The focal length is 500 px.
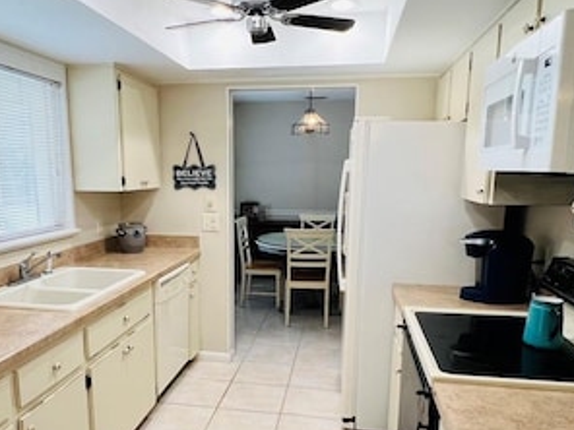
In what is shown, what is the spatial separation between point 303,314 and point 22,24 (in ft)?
12.0

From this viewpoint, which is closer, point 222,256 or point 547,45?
point 547,45

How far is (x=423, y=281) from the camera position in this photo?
268cm

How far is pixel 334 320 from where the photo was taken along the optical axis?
496cm

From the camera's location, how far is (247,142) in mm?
6982

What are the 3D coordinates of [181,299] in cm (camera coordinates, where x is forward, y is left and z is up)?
(336, 74, -60)

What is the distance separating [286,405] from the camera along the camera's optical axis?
3.07 meters

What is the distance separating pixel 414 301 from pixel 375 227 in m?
0.50

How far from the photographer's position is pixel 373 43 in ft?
10.6

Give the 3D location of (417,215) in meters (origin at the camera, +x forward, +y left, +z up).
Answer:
(2.67, -0.67, -0.02)

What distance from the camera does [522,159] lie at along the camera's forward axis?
60.5 inches

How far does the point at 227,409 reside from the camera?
2.98 metres

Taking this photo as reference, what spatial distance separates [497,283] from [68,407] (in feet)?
6.27

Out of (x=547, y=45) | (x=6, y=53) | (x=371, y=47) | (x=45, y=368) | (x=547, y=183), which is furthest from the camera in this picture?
(x=371, y=47)

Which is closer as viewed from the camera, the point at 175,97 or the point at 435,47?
the point at 435,47

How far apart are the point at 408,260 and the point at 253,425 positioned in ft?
4.25

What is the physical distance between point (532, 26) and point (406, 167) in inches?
37.9

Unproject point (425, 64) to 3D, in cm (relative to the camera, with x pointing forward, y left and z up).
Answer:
(330, -84, 91)

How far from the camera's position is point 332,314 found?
5211 millimetres

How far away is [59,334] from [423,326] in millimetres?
1396

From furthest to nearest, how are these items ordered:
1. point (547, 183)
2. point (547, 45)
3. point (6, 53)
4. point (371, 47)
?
1. point (371, 47)
2. point (6, 53)
3. point (547, 183)
4. point (547, 45)

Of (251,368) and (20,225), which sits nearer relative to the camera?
(20,225)

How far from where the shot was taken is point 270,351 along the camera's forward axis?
403 centimetres
